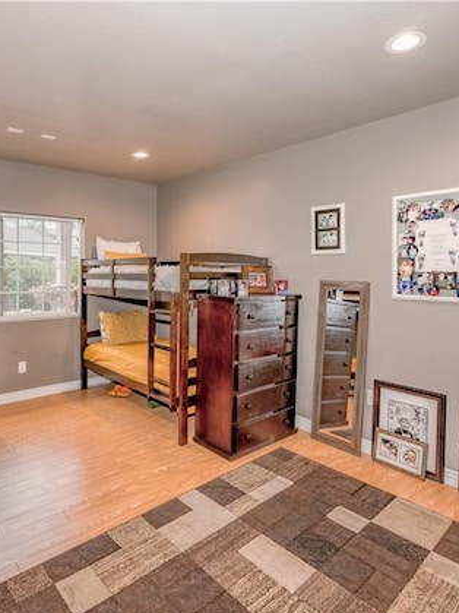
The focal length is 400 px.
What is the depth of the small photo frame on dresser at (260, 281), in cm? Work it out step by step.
Opposite edges: (242, 278), (273, 278)
Real size ≈ 27.9 cm
Size in pixels = 273 − 242 = 31 px
Depth = focal length × real size ÷ size in pixels = 400 × 27.9 ÷ 31 = 360.0 cm
